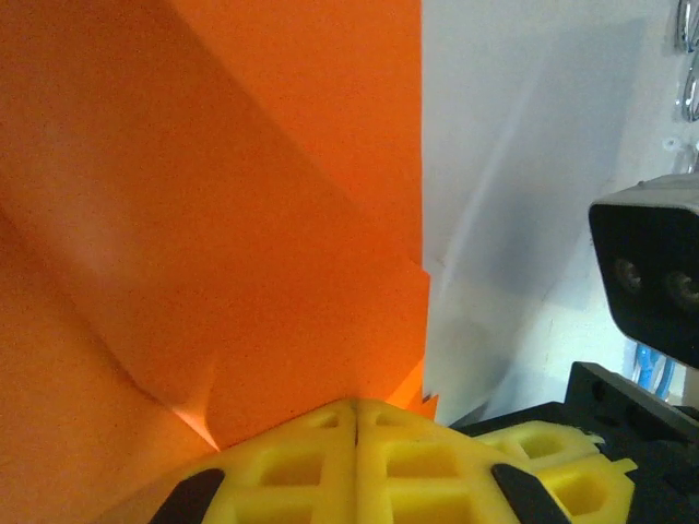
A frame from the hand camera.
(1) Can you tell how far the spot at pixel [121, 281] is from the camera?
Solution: ~5.3 centimeters
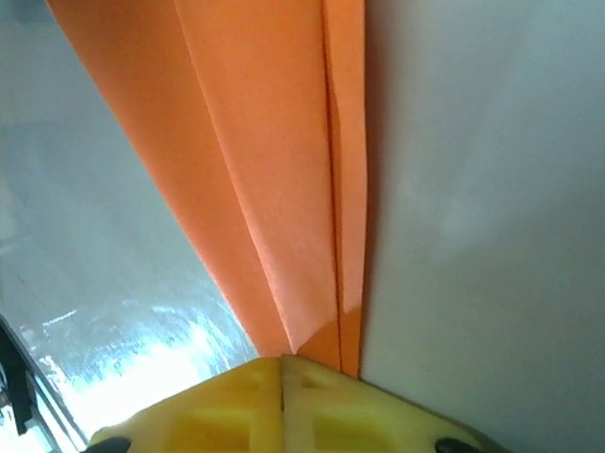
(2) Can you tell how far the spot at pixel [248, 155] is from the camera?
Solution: ~7.9 centimeters
